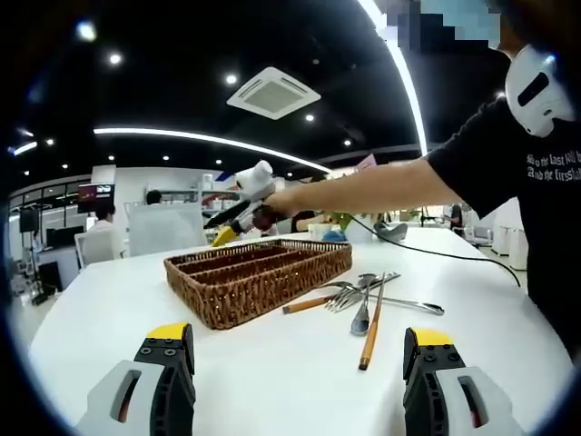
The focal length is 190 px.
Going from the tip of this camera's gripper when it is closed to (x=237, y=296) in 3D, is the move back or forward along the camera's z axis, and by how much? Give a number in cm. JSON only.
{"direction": "forward", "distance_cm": 6.9}

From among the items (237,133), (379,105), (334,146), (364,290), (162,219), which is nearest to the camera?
(364,290)

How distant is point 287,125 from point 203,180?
92.38 inches

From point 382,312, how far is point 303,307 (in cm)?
10.1

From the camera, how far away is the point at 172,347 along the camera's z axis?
6.6 centimetres

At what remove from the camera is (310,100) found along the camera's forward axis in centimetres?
203.5

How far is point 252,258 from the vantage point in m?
0.416

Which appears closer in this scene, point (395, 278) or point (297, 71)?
point (395, 278)

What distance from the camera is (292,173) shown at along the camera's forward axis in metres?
5.530

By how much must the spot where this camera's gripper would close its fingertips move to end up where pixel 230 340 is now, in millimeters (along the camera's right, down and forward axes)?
(-69, 55, 40)

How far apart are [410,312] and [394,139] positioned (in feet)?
14.693

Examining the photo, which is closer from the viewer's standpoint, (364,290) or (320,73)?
(364,290)

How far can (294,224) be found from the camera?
1.846 metres

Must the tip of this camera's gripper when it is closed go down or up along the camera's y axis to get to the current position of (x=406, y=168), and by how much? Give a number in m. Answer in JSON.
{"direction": "up", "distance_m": 0.170}

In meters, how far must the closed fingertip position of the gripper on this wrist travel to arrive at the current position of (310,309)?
0.122

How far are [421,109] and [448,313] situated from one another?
11.364 ft

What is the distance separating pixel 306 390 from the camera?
10.2cm

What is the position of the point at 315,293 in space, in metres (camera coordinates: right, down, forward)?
(0.023, 0.090, 0.286)

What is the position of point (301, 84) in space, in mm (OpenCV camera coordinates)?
(14, -1744, 1716)

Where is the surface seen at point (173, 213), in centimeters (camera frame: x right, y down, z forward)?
(-69.8, -12.5, 88.6)

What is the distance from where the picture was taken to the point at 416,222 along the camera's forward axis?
327.1cm

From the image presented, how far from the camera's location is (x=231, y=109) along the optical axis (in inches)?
94.35

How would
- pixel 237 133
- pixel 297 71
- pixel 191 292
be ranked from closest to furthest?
pixel 191 292
pixel 297 71
pixel 237 133

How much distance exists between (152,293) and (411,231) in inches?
56.37

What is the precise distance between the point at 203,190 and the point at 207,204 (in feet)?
1.183

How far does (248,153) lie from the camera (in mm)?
4404
